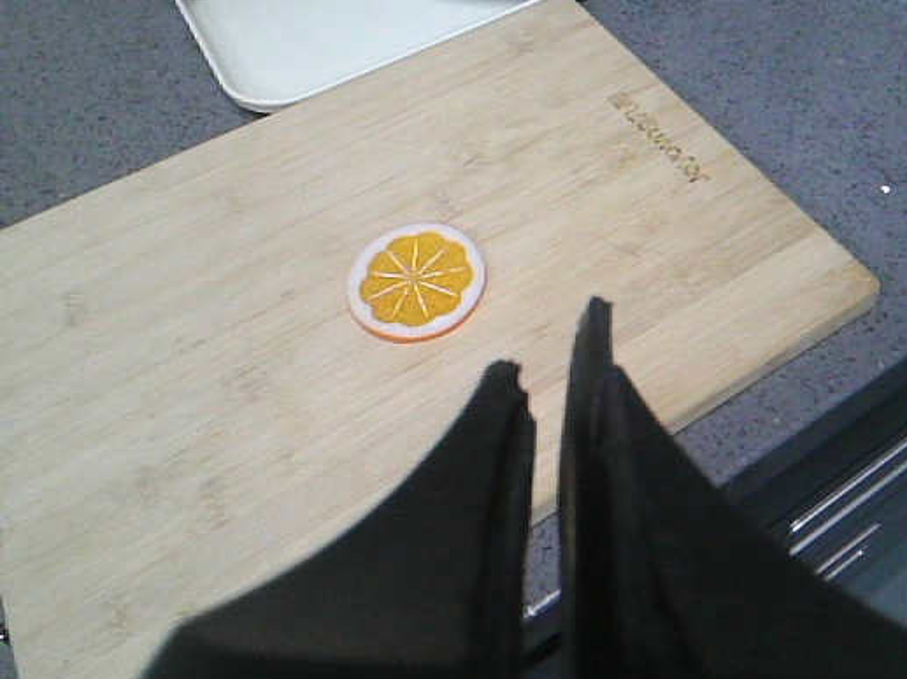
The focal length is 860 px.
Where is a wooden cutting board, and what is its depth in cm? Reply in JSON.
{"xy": [204, 420], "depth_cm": 32.3}
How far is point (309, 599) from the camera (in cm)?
6.3
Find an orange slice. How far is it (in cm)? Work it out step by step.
Location: (414, 283)
Endpoints: (348, 282), (485, 282)
Span in pixels = 485 − 348 = 137 px
Real span ≈ 5.7 cm
Depth = focal length × real span ÷ span in pixels = 860 × 5.7 ÷ 137 = 35.8 cm
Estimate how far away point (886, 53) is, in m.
0.446
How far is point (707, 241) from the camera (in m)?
0.367
